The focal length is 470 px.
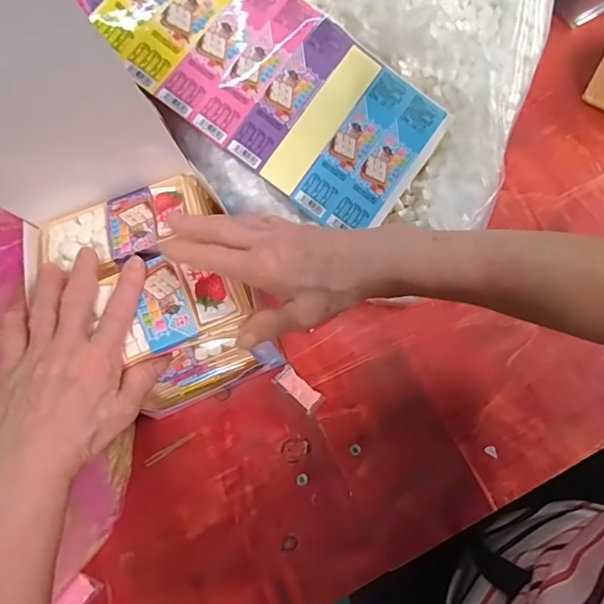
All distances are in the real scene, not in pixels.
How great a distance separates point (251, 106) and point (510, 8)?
0.290m

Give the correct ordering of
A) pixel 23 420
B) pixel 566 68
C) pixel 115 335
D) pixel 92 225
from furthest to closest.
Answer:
pixel 566 68, pixel 92 225, pixel 115 335, pixel 23 420

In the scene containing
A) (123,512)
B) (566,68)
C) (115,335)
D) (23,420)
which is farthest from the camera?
(566,68)

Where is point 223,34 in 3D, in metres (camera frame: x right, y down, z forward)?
(-0.075, -0.267, 0.476)

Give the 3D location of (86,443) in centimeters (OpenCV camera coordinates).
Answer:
(-14.0, 9.3, 32.4)

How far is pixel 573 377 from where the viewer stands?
446mm

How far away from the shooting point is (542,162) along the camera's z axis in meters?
0.538

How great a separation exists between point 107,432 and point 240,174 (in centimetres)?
26.9

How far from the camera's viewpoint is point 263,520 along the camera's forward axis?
445 millimetres

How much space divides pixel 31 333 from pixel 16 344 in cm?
1.3

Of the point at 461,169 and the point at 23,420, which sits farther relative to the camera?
the point at 461,169

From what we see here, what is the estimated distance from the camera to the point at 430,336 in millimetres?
479

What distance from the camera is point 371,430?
1.501 feet

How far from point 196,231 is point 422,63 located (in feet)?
1.074

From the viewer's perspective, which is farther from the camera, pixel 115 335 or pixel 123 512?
pixel 123 512

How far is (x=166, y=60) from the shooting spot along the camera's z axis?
1.544 ft

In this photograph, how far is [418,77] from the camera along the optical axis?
501 mm

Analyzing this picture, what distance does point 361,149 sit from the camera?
0.484m

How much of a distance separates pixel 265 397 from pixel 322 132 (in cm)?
27.9

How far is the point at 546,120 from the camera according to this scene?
56.1 cm

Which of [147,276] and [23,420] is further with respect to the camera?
[147,276]

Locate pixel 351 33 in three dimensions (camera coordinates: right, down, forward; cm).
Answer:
(5.4, -28.3, 49.0)

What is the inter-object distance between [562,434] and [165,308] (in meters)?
0.383
